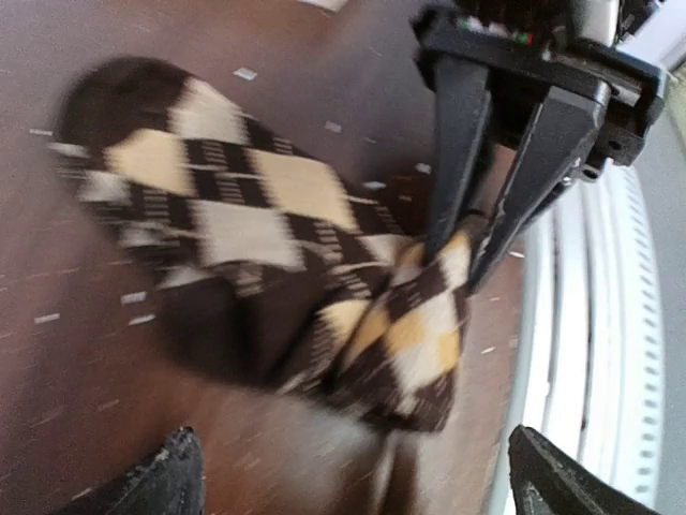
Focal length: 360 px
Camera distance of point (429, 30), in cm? 12.0 centimetres
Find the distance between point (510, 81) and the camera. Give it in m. 0.109 metres
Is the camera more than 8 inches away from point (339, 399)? Nope
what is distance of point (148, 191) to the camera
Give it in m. 0.138 metres
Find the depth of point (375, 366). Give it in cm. 10.9 centimetres
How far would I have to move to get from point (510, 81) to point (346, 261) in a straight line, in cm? 9.2 centimetres
